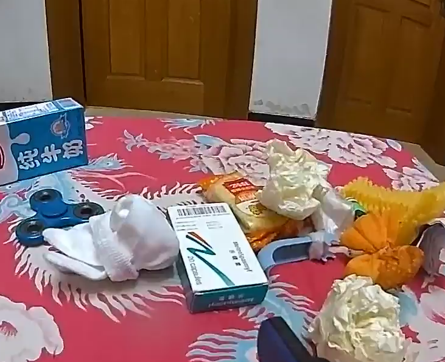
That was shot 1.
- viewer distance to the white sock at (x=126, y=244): 221 millimeters
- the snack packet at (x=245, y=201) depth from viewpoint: 297 millimeters
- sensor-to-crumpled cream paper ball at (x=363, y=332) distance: 178 millimeters
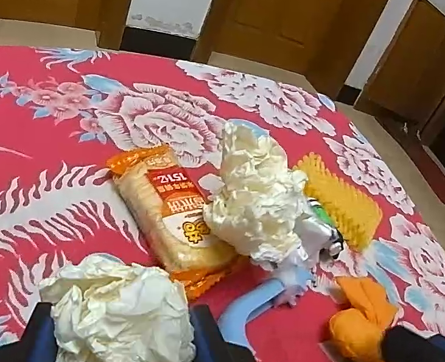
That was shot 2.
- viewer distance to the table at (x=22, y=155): 201 millimeters
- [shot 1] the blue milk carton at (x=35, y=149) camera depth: 324 millimeters
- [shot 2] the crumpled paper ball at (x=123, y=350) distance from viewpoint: 92 millimeters
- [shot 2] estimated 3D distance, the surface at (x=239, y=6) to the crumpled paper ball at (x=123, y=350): 2059 millimeters
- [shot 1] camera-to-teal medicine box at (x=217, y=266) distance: 232 millimeters
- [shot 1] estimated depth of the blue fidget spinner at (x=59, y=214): 272 millimeters
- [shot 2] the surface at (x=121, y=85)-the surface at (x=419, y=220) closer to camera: the surface at (x=121, y=85)
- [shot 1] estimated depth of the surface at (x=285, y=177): 263 millimeters
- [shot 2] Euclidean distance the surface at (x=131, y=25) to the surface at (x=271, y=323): 1650 millimeters
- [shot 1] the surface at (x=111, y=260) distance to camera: 217 millimeters
